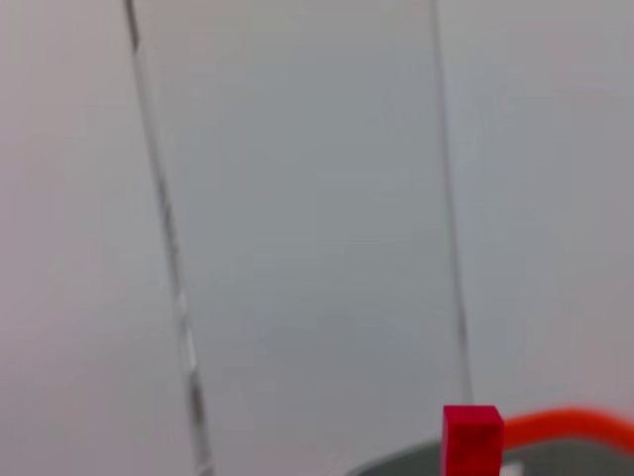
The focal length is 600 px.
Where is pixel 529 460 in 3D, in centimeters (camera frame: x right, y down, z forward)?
(18.7, 20.1, 54.9)

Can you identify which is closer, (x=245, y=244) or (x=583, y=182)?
(x=583, y=182)

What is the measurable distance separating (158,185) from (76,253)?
0.382 feet

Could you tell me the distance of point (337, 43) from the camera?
696mm

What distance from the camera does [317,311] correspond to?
0.747 m

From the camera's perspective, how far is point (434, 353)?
79.2cm

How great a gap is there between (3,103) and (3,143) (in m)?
0.041

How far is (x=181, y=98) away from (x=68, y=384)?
348 millimetres

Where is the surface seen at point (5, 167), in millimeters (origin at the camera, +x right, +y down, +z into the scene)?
(-338, -77, 644)

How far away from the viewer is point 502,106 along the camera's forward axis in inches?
26.27

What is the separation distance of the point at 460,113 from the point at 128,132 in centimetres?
38.3

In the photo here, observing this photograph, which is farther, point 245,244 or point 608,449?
point 245,244

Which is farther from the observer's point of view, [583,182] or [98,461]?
[98,461]

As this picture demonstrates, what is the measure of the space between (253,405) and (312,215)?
0.244 m

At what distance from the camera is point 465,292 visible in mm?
779

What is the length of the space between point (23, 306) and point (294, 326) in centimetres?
30.7

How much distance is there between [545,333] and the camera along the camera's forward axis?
0.648 meters

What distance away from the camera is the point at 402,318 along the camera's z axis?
775 mm

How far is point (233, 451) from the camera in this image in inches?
29.16

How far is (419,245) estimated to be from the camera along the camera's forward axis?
2.517 feet

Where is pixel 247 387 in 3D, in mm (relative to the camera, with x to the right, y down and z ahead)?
(-93, 181, 737)
